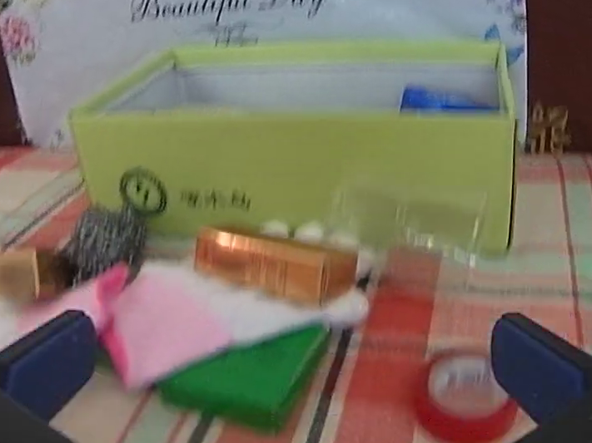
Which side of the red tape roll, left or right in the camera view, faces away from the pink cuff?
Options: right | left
right
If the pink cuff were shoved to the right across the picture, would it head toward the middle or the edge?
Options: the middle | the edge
the middle
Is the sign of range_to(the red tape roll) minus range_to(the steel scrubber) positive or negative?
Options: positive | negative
negative
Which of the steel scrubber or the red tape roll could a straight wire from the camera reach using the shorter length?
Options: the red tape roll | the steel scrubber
the red tape roll
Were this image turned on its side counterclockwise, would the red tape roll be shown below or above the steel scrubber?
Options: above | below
above
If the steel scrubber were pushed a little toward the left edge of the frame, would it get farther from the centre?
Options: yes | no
yes
